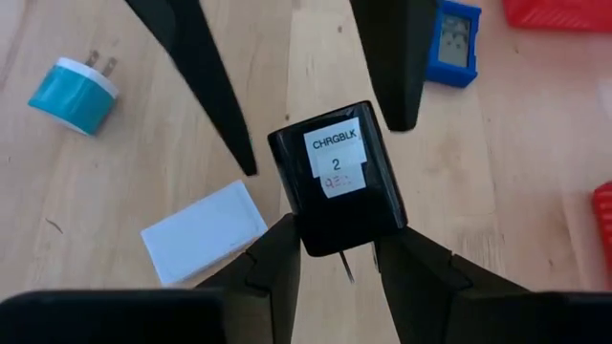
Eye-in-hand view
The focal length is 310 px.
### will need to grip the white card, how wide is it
Around 3.5 cm.

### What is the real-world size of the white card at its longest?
Around 6.2 cm.

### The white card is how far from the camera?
Around 17.0 cm.

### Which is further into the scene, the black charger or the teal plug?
The teal plug.

